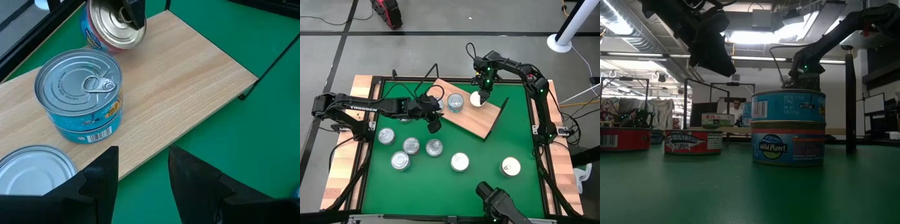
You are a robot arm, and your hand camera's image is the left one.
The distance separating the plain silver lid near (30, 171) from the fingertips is 12.9 centimeters.
